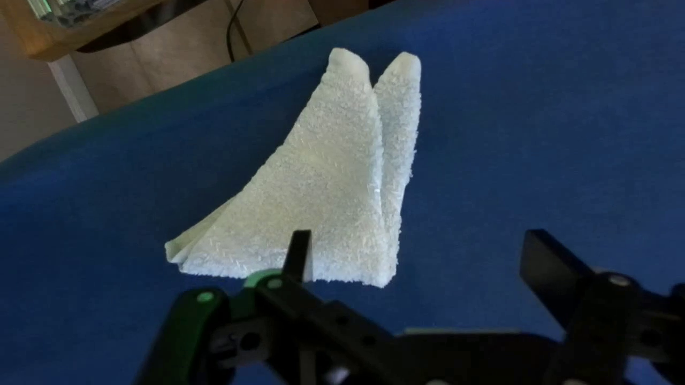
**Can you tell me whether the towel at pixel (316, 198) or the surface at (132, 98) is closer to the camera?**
Looks like the towel at pixel (316, 198).

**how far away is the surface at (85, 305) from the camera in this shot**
I'd estimate 298 millimeters.

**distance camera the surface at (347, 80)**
Close to 247 millimeters.

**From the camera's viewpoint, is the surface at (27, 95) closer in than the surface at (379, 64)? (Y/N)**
N.

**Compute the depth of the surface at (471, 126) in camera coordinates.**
Looks like 262 millimeters.

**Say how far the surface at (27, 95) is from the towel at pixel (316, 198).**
approx 1156 millimeters

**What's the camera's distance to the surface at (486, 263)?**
Approximately 277 millimeters.

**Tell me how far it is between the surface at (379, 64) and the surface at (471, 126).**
About 74 millimeters, straight-line.

